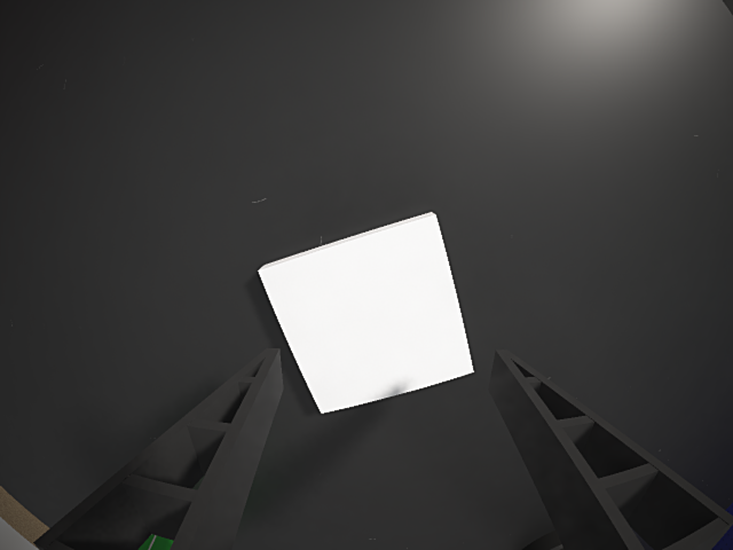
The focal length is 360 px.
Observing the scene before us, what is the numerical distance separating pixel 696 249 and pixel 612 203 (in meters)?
0.086

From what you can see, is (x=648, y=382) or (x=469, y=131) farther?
(x=648, y=382)

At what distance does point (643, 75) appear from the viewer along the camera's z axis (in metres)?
0.130

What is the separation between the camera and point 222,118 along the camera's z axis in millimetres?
140

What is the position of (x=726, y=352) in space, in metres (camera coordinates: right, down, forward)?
(0.296, 0.064, 0.181)

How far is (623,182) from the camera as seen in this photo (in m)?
0.148

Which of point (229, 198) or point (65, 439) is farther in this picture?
point (65, 439)

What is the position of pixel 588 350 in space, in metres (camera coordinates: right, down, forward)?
(0.127, 0.043, 0.175)

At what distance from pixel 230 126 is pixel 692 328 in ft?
1.005

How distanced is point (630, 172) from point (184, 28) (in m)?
0.234

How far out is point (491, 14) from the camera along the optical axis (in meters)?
0.126

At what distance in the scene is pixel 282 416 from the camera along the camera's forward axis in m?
0.185

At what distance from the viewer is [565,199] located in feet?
0.495

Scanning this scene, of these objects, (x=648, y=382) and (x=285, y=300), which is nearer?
(x=285, y=300)

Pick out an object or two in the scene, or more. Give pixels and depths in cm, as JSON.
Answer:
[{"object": "tile", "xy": [371, 314], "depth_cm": 15.7}]

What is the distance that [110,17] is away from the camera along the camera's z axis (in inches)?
4.73

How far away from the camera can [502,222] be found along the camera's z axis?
0.155m

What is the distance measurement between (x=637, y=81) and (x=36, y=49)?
0.349 meters
